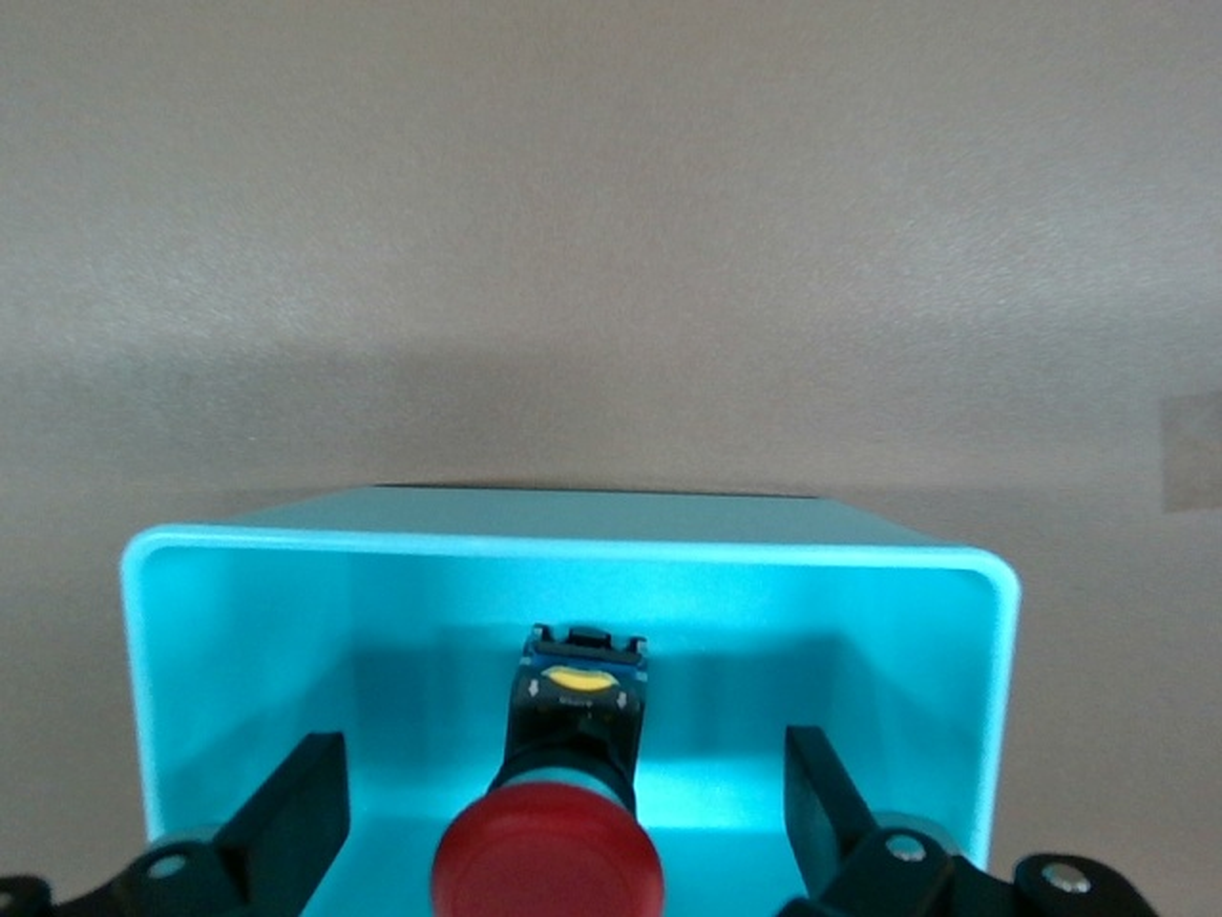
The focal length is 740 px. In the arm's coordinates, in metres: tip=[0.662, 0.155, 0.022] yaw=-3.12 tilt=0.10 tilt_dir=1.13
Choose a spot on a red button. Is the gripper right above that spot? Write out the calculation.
Red button: pixel (550, 870)
Where the gripper would land: (582, 685)
Gap right in the picture ≈ 0.002 m
Gap up in the picture ≈ 0.009 m, after correcting for the viewing angle (in raw pixels, the point is below the landing spot)
Picture right, in the arm's axes = (cos(yaw), sin(yaw)) = (cos(-3.12), sin(-3.12)) = (-1.000, -0.022)
Picture up, in the arm's axes = (-sin(yaw), cos(yaw)) = (0.022, -1.000)
Move = gap right × picture right + gap up × picture up = 0.002 × (-1.000, -0.022) + 0.009 × (0.022, -1.000) = (-0.002, -0.009) m
Goal = tip + move = (0.662, 0.155) + (-0.002, -0.009) = (0.660, 0.146) m
Distance to move = √((-0.002)² + (-0.009)²) = 0.009 m
Lined up (within 0.02 m)? 0.009 < 0.02, so yes
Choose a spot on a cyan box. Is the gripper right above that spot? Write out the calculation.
Cyan box: pixel (573, 551)
Where the gripper would land: (582, 685)
Gap right in the picture ≈ 0.006 m
Gap up in the picture ≈ 0.057 m
Picture right, in the arm's axes = (cos(yaw), sin(yaw)) = (cos(-3.12), sin(-3.12)) = (-1.000, -0.022)
Picture up, in the arm's axes = (-sin(yaw), cos(yaw)) = (0.022, -1.000)
Move = gap right × picture right + gap up × picture up = 0.006 × (-1.000, -0.022) + 0.057 × (0.022, -1.000) = (-0.005, -0.057) m
Goal = tip + move = (0.662, 0.155) + (-0.005, -0.057) = (0.657, 0.098) m
Distance to move = √((-0.005)² + (-0.057)²) = 0.057 m
Lined up (within 0.02 m)? 0.057 ≥ 0.02, so no
